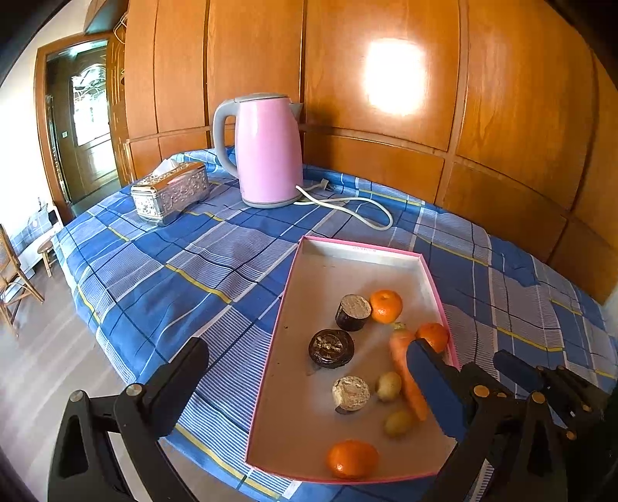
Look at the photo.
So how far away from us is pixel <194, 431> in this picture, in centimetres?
16.4
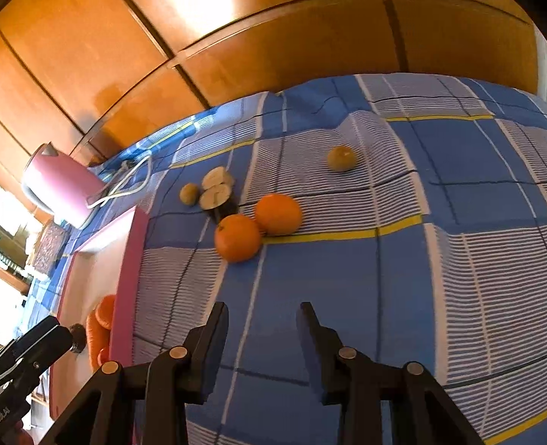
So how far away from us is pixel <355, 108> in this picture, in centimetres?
24.0
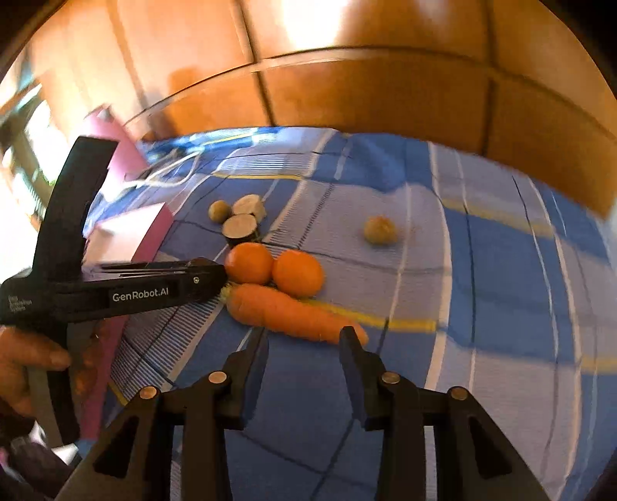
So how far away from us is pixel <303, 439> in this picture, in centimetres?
11.7
